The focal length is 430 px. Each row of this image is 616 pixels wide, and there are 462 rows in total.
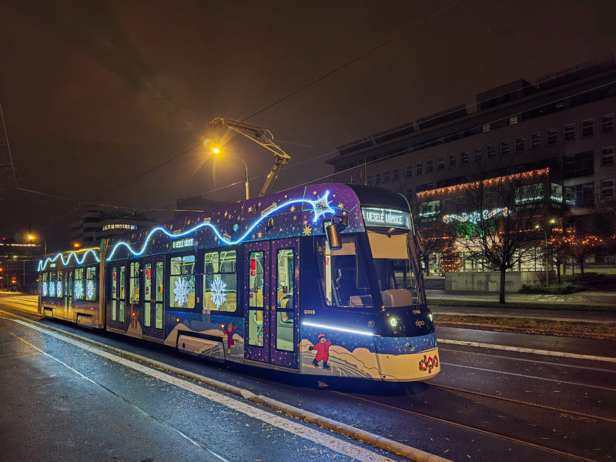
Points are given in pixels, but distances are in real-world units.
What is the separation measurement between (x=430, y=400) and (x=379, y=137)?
7277 centimetres

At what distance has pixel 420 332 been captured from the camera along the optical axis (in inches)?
273

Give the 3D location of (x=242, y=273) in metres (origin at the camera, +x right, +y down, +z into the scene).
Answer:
(-1.33, 0.88, 8.81)

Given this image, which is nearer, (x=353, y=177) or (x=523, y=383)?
(x=523, y=383)

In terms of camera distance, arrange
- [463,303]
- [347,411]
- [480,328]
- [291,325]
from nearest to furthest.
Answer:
[347,411], [291,325], [480,328], [463,303]

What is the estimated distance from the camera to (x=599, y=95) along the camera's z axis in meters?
49.1

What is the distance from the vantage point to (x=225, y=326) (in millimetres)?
9039

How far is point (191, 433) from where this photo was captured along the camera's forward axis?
5555 millimetres

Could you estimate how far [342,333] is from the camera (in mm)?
7062

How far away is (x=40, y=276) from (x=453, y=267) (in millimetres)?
35940

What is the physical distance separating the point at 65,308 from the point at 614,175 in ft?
172

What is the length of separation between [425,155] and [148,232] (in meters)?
58.3

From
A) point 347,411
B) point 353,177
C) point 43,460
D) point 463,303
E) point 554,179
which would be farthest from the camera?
point 353,177

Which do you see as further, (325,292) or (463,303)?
(463,303)

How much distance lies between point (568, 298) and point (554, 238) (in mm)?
4281

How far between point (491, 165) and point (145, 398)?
2273 inches

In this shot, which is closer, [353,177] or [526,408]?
[526,408]

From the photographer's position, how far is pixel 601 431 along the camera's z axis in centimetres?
550

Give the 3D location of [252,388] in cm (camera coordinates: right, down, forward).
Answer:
(-101, 286, 780)

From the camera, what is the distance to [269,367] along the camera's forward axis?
8.06 meters

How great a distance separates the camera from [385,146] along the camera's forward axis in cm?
7438

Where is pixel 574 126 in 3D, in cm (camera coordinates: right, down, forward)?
(3062, -1197, 4931)

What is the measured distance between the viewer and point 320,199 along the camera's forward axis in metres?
7.68
